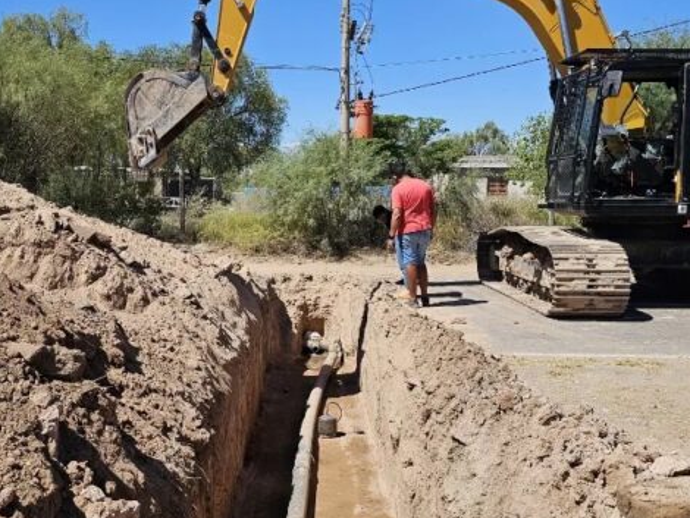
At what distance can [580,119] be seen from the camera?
997 centimetres

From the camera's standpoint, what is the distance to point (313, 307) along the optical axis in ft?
48.3

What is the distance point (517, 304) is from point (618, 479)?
6.27 m

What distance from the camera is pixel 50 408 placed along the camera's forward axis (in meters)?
4.13

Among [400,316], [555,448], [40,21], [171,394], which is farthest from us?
[40,21]

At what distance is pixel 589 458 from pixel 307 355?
956 centimetres

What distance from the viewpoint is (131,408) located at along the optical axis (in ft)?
17.2

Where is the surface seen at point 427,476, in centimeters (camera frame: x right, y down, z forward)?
(62, 164, 653)

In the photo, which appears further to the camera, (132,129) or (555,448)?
(132,129)

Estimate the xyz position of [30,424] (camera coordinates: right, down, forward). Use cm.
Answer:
(-146, 77, 392)

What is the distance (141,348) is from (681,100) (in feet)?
20.9

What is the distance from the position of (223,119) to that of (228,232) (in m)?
18.8

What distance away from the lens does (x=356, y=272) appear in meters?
16.4

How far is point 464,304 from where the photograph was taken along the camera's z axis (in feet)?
34.8

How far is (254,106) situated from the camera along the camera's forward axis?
40361 mm

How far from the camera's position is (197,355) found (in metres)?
7.05

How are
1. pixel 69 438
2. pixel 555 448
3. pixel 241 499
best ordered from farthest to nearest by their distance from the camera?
1. pixel 241 499
2. pixel 555 448
3. pixel 69 438

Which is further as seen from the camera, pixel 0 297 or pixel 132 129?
pixel 132 129

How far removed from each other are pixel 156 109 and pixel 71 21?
29.3 m

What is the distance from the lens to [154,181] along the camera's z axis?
22.5 m

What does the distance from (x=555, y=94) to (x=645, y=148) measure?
133cm

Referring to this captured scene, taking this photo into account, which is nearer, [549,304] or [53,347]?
[53,347]

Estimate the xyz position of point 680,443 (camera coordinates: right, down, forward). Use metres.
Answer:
(1.99, 1.10, 5.23)
